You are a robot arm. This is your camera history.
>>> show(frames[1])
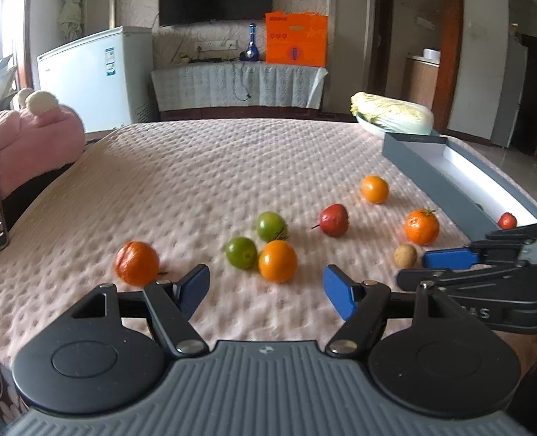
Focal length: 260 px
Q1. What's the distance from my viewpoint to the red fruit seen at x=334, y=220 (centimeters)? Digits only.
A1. 24

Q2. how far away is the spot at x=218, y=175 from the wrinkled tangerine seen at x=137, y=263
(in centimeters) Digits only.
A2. 19

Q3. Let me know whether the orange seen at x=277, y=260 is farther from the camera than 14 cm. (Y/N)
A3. Y.

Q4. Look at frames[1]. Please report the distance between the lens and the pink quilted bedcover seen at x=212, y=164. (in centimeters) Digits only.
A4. 37

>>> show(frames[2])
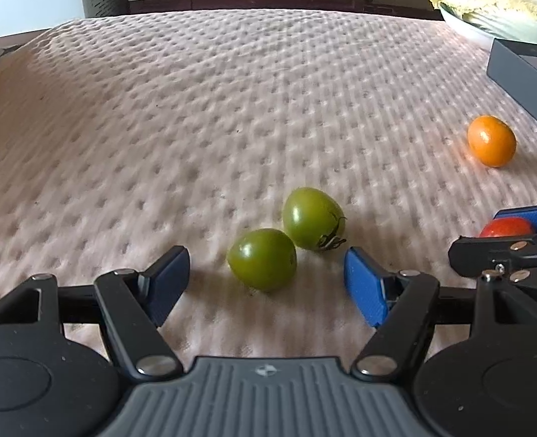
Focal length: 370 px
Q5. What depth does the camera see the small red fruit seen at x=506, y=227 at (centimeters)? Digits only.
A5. 15

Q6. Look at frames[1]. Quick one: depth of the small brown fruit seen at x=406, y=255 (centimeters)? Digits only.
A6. 21

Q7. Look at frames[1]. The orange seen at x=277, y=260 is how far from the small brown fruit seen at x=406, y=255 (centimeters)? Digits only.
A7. 12

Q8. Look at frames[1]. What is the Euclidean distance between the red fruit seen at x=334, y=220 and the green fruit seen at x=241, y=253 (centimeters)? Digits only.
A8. 9

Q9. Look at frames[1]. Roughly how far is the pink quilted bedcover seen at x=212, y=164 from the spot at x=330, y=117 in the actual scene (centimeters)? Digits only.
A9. 192

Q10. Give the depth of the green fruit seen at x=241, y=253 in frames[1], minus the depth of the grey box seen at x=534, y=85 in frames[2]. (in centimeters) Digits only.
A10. -5

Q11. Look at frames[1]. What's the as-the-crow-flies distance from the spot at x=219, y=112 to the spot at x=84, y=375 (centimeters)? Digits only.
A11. 190

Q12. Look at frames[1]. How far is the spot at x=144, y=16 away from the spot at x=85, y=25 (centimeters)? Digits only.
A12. 66

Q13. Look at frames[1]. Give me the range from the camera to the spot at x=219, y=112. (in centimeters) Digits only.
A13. 173

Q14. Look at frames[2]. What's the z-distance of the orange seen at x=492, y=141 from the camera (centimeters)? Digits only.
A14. 21

